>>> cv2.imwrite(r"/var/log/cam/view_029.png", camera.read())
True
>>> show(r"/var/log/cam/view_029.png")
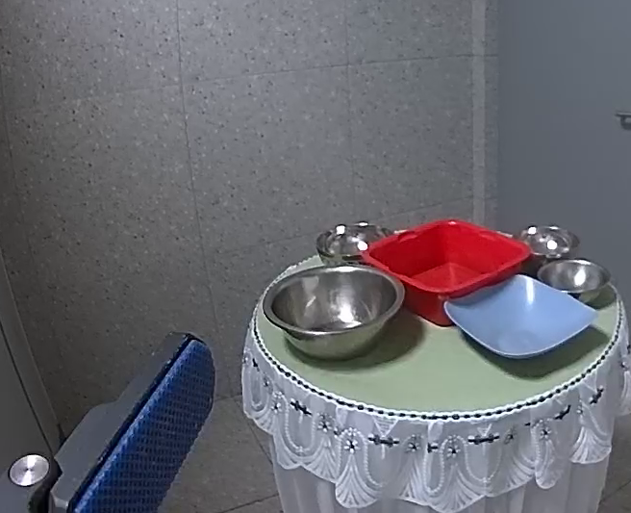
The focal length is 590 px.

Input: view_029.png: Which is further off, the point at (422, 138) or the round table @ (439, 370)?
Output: The point at (422, 138)
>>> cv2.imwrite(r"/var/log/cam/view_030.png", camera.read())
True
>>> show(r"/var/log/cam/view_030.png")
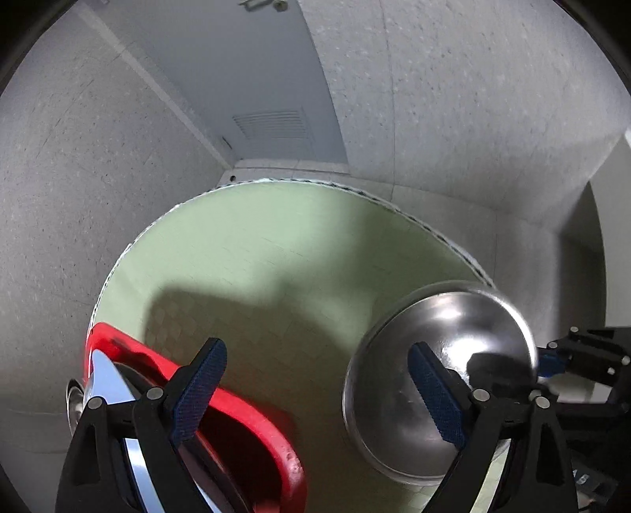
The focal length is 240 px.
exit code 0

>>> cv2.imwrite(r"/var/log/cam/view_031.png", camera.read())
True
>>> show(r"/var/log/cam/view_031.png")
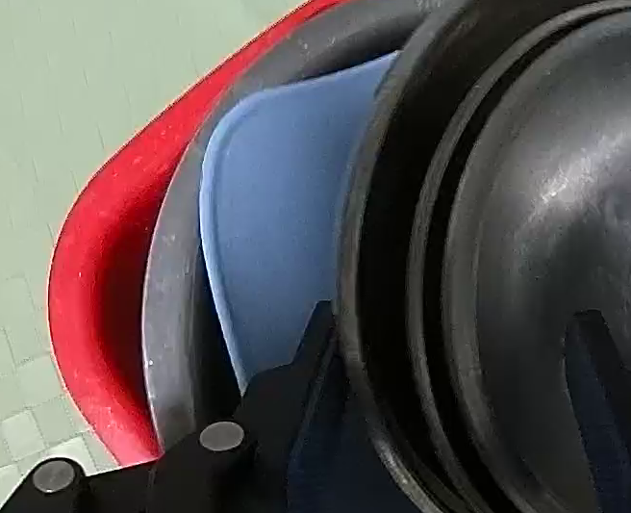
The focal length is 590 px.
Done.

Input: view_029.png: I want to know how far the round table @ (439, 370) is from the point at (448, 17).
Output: Roughly 1.82 m
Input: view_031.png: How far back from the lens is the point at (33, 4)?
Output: Roughly 0.26 m
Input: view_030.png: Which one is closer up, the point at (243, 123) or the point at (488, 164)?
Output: The point at (488, 164)
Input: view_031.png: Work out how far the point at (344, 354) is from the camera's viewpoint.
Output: Roughly 0.12 m
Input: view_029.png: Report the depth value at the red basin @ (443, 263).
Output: Roughly 1.18 m
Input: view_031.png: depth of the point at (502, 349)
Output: Roughly 0.13 m
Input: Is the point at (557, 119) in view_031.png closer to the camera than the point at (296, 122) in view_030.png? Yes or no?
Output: Yes
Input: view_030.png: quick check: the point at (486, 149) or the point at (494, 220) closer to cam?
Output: The point at (486, 149)
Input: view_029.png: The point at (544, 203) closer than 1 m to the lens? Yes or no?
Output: No
